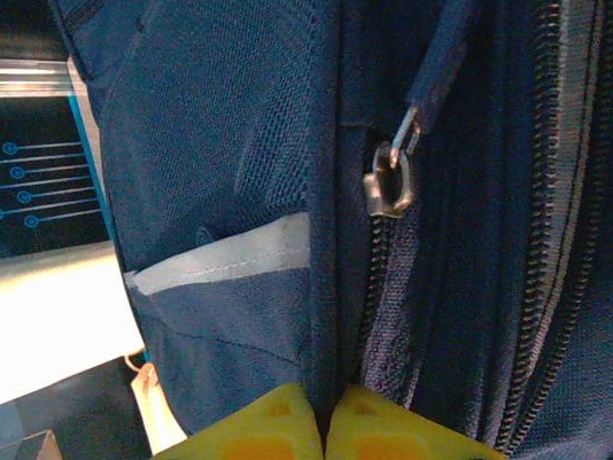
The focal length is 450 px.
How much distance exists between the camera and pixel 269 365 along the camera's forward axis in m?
0.119

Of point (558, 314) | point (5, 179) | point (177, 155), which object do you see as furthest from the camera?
point (5, 179)

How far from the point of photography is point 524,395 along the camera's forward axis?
0.307 feet

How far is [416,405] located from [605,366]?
0.042 metres

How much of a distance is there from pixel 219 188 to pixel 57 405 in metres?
0.664

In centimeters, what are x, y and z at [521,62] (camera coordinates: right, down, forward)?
(3.8, -3.0, 8.0)

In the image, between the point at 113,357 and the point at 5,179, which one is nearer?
the point at 113,357

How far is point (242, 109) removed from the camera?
0.109 metres

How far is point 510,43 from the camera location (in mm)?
79

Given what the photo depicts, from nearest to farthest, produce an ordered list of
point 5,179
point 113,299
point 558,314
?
point 558,314 < point 113,299 < point 5,179

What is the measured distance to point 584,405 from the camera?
9.6 centimetres

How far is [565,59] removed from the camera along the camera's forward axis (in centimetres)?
7.8

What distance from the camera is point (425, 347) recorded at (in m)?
0.091

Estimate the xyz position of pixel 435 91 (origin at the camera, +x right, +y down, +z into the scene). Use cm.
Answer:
(2.1, -2.3, 7.4)

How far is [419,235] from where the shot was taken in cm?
8.6

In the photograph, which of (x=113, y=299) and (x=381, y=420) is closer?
(x=381, y=420)

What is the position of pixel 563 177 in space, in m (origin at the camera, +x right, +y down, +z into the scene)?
(0.048, -0.010, 0.082)

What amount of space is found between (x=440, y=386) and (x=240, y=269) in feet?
0.178

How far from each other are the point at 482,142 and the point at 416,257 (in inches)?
0.99

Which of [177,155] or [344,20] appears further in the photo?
[177,155]

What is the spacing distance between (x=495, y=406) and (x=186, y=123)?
113 mm

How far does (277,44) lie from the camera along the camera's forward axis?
9.2 centimetres
